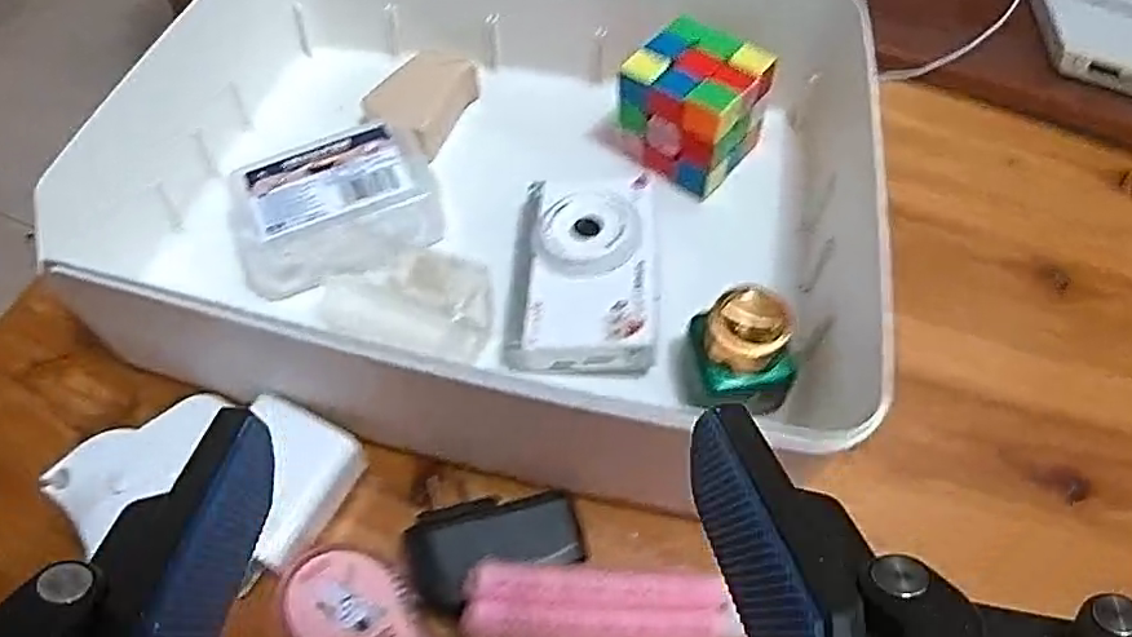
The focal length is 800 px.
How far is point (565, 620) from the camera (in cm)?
21.1
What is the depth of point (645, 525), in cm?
26.9
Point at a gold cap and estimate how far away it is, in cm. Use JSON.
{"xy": [748, 323], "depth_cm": 26.8}
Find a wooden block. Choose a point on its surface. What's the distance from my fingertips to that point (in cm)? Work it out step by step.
Where the fingertips would meet: at (492, 432), depth ≈ 12.9 cm
Wooden block: at (425, 96), depth ≈ 39.4 cm
Ahead = object depth - fingertip depth = 39.4 - 12.9 = 26.5 cm
Right of the fingertips ≈ -3.1 cm
Down from the fingertips ≈ -9.4 cm
Straight-line distance = √(ahead² + right² + down²) = √(26.5² + (-3.1)² + (-9.4)²) = 28.3 cm
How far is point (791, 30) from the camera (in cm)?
36.5
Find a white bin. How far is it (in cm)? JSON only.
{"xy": [318, 8], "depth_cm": 44.4}
